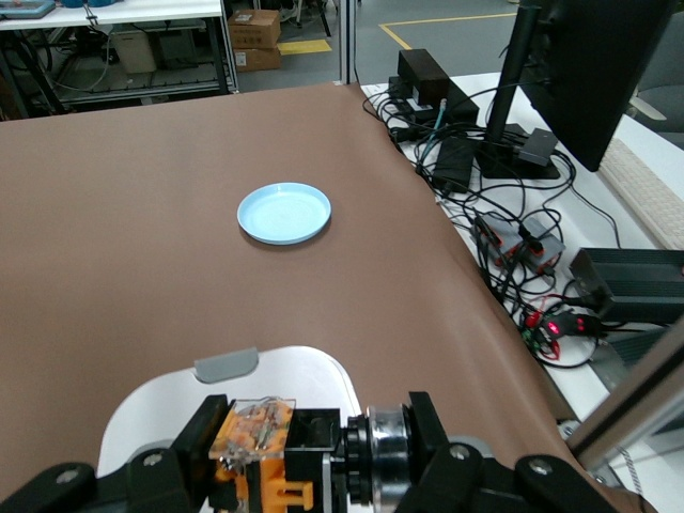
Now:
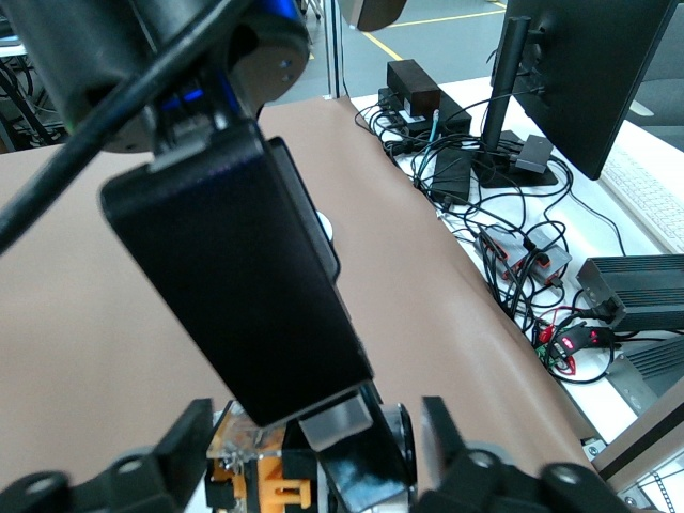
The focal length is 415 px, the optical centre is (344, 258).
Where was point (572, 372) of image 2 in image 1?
[556, 357]
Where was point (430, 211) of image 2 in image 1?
[429, 196]
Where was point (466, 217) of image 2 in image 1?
[465, 204]
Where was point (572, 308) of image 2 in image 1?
[562, 296]
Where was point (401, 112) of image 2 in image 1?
[409, 100]
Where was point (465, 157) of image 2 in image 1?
[469, 146]
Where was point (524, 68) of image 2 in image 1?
[532, 60]
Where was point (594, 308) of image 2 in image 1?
[583, 296]
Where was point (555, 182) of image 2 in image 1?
[557, 176]
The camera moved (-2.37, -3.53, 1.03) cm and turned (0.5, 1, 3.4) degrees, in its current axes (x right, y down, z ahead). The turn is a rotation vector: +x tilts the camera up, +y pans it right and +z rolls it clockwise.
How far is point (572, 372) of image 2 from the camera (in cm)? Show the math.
Match in image 1: (556, 357)
Lens distortion: small
Corrected for the turn = (556, 357) rotated by (-0.5, -1, -3.4) degrees = (553, 347)
Shift in y = 347 - 372 = -25 px
Pixels from centre = 347 - 258 = 89 px
Depth = (focal length * move down - pixels from centre * move ahead) / shift = (415 * (-3.53) - 89 * 1.03) / (-25) = (-1464.95 - 91.67) / (-25) = -1556.62 / (-25) = 62.3 cm
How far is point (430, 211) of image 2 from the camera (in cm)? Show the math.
Match in image 1: (429, 196)
Lens distortion: small
Corrected for the turn = (429, 196) rotated by (-0.5, -1, -3.4) degrees = (418, 195)
Shift in y = 195 - 211 = -16 px
Pixels from centre = 195 - 258 = -63 px
Depth = (focal length * move down - pixels from centre * move ahead) / shift = (415 * (-3.53) - (-63) * 1.03) / (-16) = (-1464.95 - (-64.89)) / (-16) = -1400.06 / (-16) = 87.5 cm
